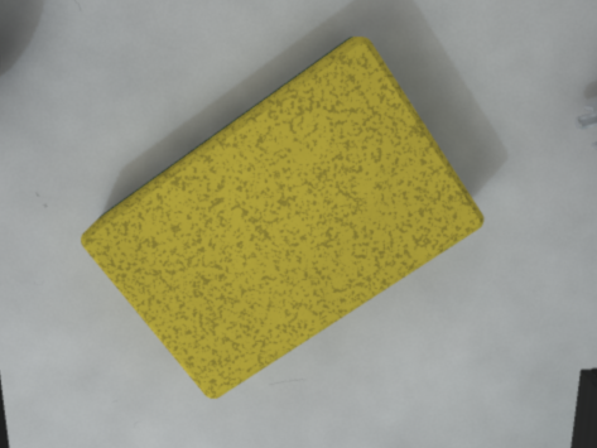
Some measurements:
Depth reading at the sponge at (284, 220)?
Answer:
about 0.226 m
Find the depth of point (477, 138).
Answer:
about 0.248 m
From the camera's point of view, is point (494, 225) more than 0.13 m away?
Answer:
yes
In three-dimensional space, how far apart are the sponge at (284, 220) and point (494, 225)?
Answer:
about 0.082 m
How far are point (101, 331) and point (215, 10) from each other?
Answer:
about 0.125 m
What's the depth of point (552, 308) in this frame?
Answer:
about 0.265 m
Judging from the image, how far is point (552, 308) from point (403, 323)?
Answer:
about 0.057 m
